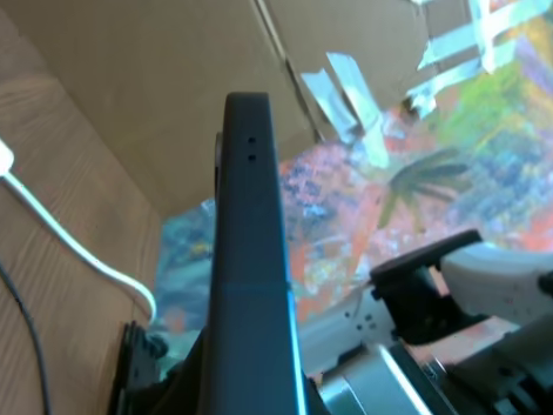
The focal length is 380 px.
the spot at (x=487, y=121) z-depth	101.4 cm
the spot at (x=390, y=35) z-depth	85.1 cm
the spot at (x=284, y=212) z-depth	103.5 cm
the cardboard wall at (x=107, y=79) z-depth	77.2 cm
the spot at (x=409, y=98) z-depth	93.6 cm
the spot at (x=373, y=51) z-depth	85.9 cm
